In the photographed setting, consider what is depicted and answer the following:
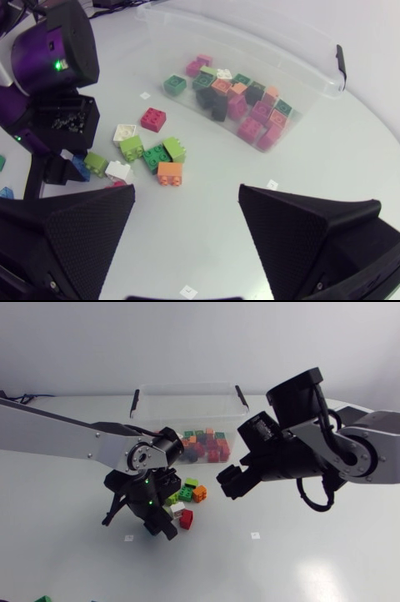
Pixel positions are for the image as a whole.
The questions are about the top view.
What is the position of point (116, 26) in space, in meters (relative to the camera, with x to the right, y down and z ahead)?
(-0.303, -0.450, 0.539)

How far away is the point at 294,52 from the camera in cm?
27.6

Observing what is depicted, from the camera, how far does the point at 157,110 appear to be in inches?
11.83

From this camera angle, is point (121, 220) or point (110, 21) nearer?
point (121, 220)

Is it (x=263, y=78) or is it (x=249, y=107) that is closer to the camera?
(x=263, y=78)

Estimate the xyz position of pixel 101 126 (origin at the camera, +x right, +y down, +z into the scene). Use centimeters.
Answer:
(-17.6, -4.1, 30.5)

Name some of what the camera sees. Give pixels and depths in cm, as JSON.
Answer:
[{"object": "loose bricks", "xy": [131, 147], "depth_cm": 25.3}, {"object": "container", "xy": [322, 79], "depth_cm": 13.9}]

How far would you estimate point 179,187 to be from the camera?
0.263 metres

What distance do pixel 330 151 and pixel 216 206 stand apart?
259 millimetres

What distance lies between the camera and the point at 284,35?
0.873 ft

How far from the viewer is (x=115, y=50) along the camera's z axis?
1.447ft

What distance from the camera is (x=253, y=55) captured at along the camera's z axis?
16.4cm

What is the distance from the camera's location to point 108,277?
0.608 feet

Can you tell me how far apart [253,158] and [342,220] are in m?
0.262

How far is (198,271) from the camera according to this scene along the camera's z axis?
0.206 m

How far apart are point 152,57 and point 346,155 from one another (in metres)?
0.510

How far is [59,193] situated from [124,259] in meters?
0.147

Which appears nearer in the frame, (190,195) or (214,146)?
(190,195)
